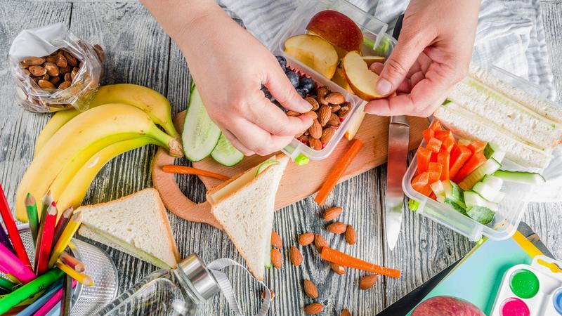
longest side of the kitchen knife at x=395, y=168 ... 27.0 centimetres
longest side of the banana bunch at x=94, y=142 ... 19.4 centimetres
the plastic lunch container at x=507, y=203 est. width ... 13.4 centimetres
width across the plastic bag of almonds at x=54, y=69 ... 10.4 centimetres
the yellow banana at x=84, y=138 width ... 4.2 centimetres
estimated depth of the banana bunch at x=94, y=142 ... 68.0 centimetres
